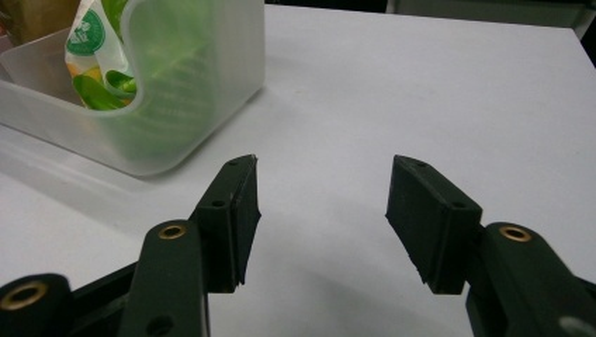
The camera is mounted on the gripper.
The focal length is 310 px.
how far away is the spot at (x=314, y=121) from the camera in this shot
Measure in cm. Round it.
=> 21cm
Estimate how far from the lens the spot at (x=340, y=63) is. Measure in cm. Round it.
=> 27cm
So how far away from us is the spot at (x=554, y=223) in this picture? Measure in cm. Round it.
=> 14cm
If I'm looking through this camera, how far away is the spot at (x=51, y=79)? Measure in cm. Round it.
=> 17cm
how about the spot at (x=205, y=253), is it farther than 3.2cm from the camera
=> Yes
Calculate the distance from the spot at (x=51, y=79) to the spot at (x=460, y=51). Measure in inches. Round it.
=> 12in
